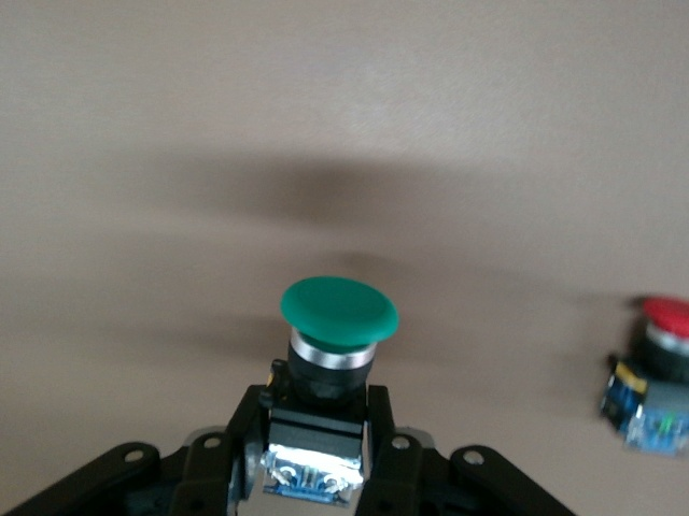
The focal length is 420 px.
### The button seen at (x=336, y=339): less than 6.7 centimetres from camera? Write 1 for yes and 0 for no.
0

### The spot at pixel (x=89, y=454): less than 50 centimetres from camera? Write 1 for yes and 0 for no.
1

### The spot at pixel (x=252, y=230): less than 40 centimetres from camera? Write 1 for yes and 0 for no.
1

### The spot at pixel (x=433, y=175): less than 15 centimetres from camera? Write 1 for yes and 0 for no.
0

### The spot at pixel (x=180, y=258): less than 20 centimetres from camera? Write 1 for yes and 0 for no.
0

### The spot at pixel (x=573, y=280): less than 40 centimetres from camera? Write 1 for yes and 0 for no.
1

